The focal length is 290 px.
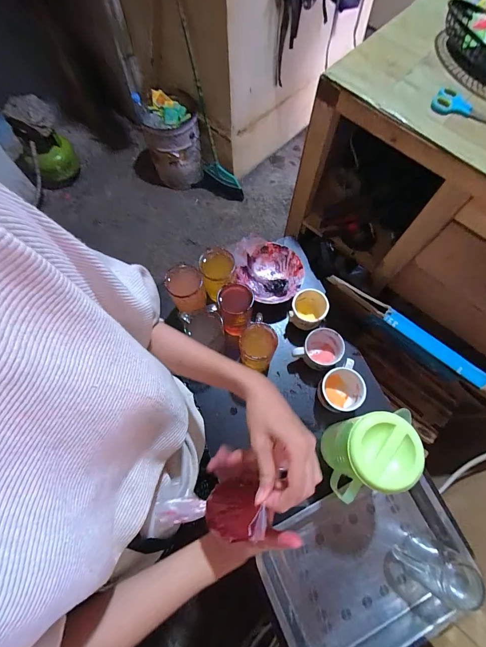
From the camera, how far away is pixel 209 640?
1049 mm

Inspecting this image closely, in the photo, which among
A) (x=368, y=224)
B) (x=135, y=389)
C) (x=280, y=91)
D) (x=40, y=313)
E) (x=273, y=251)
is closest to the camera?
(x=40, y=313)

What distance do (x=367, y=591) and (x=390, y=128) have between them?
2.737 ft

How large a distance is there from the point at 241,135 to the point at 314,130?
3.982ft

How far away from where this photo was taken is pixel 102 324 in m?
0.26

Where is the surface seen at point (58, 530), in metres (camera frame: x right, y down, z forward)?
(-0.137, 0.156, 0.216)

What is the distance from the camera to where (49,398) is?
210mm

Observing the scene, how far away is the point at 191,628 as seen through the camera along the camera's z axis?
1103mm

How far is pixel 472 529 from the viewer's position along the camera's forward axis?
569 mm

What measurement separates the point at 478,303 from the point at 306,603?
70.6 centimetres

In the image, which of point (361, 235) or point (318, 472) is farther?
point (361, 235)

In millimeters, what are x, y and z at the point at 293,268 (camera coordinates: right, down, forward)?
(123, -129, 708)

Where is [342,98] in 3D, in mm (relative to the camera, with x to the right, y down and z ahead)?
(183, -405, 553)

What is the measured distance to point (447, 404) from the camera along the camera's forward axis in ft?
2.41

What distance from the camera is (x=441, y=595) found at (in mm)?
445

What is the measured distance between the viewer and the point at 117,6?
1642mm

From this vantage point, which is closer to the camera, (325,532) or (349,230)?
(325,532)

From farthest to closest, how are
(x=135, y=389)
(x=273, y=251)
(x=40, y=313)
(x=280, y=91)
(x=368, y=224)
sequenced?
(x=280, y=91) > (x=368, y=224) > (x=273, y=251) > (x=135, y=389) > (x=40, y=313)

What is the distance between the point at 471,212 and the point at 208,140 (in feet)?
4.97

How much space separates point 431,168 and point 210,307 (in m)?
0.47

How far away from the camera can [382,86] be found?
0.54 metres

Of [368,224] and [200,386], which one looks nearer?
[200,386]

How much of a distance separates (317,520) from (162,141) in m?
1.74
